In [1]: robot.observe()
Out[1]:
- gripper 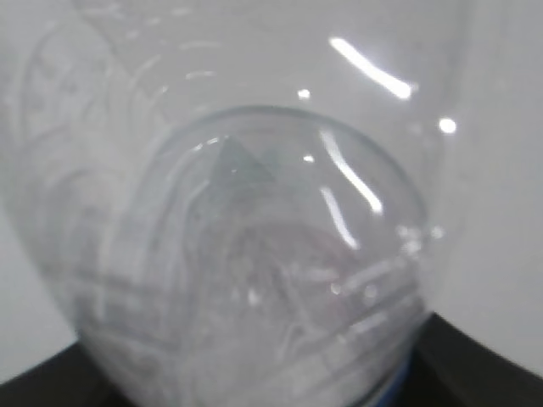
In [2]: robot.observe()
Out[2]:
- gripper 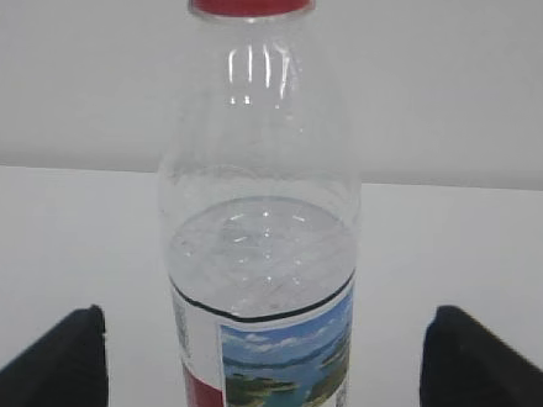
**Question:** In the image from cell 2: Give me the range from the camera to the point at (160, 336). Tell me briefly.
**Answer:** Estimated at 34.4 cm.

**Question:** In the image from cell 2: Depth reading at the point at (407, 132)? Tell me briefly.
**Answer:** Roughly 45.9 cm.

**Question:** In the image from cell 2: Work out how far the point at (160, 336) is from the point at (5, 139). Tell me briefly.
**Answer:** About 26.1 cm apart.

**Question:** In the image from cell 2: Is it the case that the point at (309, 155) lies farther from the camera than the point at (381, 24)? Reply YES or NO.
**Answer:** YES

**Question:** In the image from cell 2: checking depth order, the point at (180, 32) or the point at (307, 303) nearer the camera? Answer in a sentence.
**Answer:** It looks like the point at (307, 303) is nearer.

